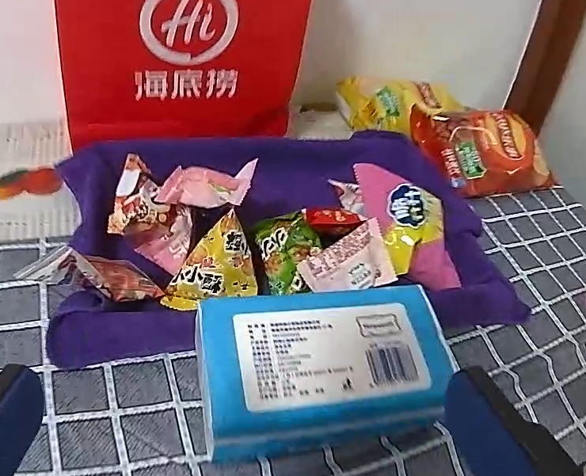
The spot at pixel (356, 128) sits 57 centimetres from the camera.
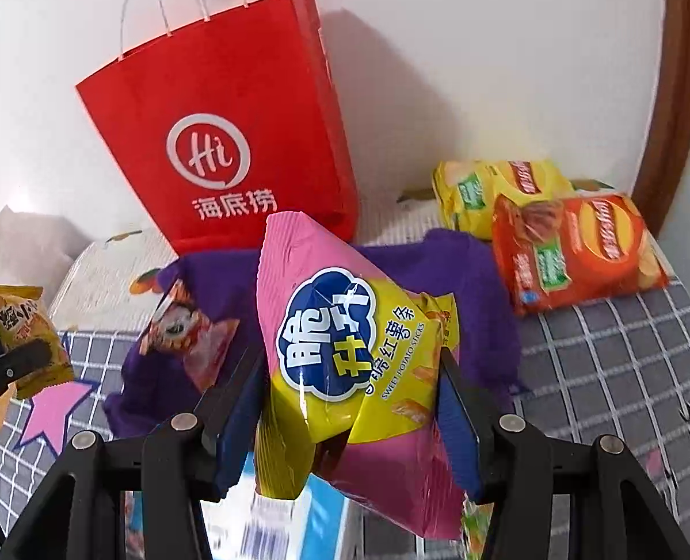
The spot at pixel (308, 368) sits 9 centimetres from the camera.
